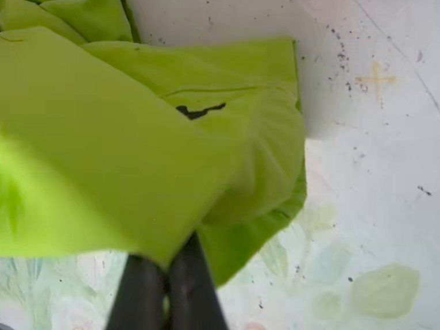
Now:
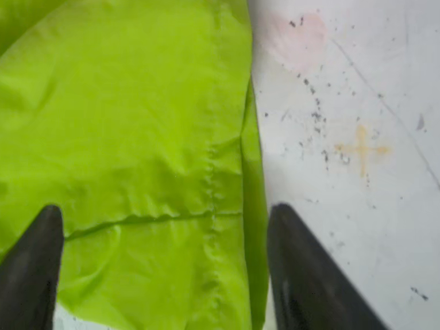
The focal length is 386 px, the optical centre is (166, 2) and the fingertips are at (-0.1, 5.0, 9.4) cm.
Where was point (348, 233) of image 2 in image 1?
[367, 147]
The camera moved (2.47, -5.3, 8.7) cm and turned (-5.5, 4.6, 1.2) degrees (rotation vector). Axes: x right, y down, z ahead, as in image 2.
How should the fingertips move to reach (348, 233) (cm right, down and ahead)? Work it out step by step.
Same point in image 1: (367, 147)
Lens distortion: small
With the camera's turn undone = (367, 147) rotated by (5.5, -4.6, -1.2) degrees = (326, 98)
Shift in y = 98 - 233 = -135 px
Pixels from centre = 98 - 2 = 96 px
Depth = (focal length * move down - pixels from centre * move ahead) / shift = (386 * (-5.3) - 96 * 8.7) / (-135) = (-2045.8 - 835.2) / (-135) = -2881 / (-135) = 21.3 cm
Right of the camera ~ 10.1 cm
Down from the camera ~ 11.9 cm
From the fingertips = (right, down, depth) - fingertips = (10.1, 11.9, 21.3) - (-0.1, 5.0, 9.4) = (10.2, 6.9, 11.9) cm
Between the fingers? no
